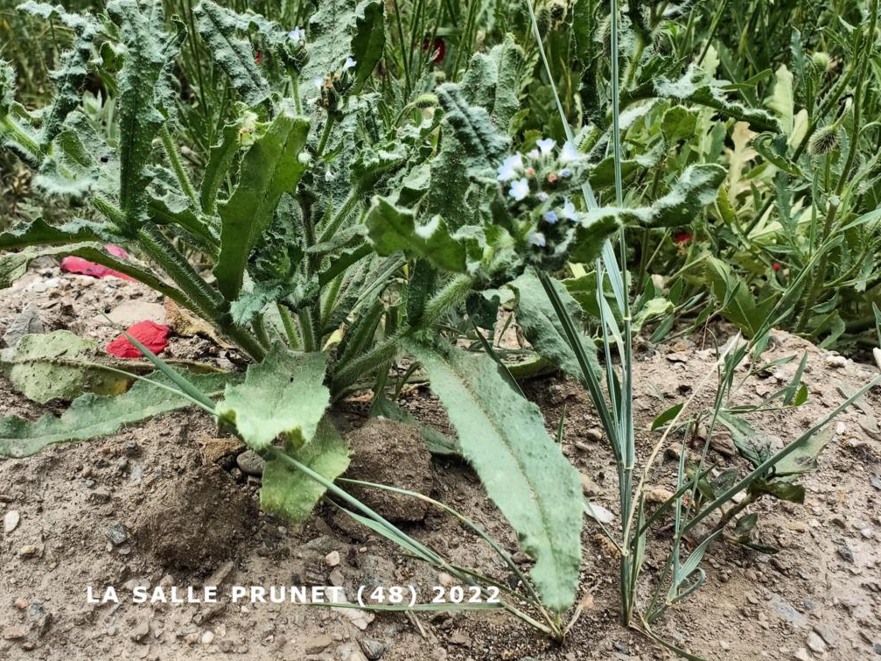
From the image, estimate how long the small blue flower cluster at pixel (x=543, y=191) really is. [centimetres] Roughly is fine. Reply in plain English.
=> Best guess, 3cm.
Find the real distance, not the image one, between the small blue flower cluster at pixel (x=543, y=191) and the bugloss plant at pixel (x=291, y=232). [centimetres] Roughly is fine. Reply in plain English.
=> About 10cm apart.
